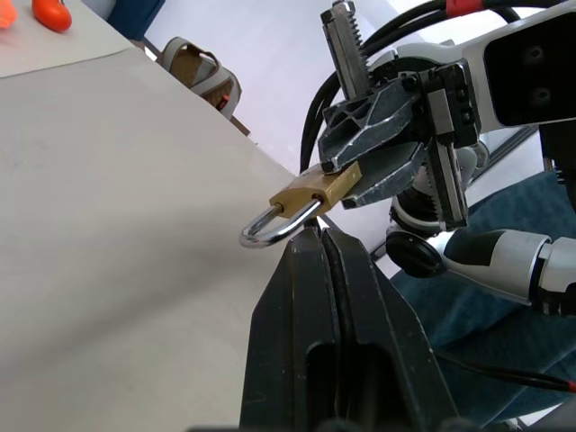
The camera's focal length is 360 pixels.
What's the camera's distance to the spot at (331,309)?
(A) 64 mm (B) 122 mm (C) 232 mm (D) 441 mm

A

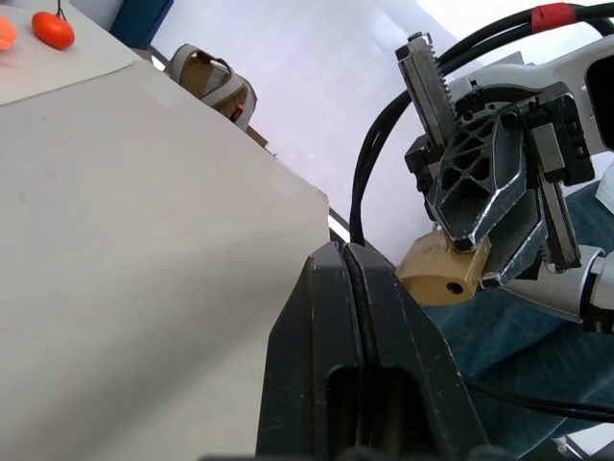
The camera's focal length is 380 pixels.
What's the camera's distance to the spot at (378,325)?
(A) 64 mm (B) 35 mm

A

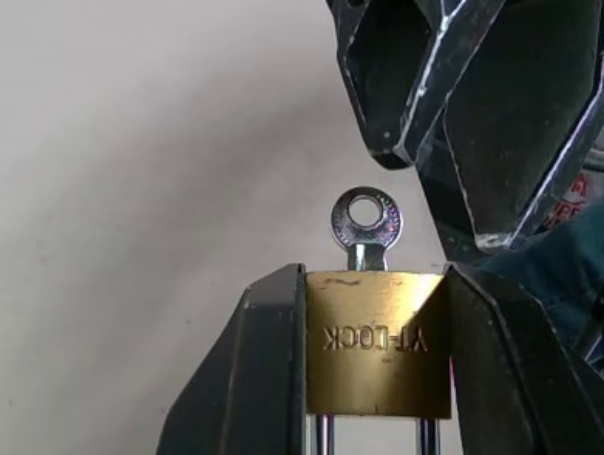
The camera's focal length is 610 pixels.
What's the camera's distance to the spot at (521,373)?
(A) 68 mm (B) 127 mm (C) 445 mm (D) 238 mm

A

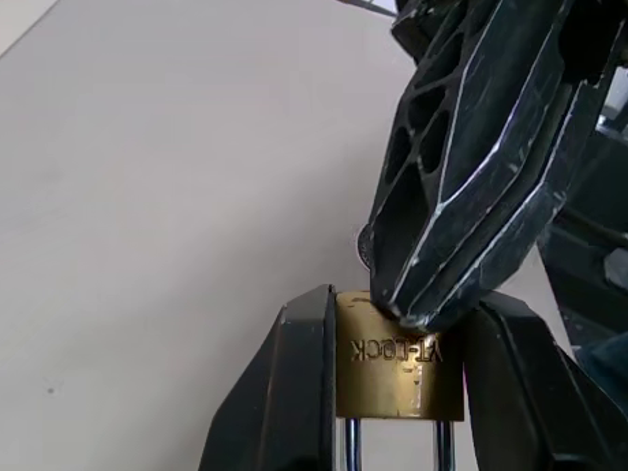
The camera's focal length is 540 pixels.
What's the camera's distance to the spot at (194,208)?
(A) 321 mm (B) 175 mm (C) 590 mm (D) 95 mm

A

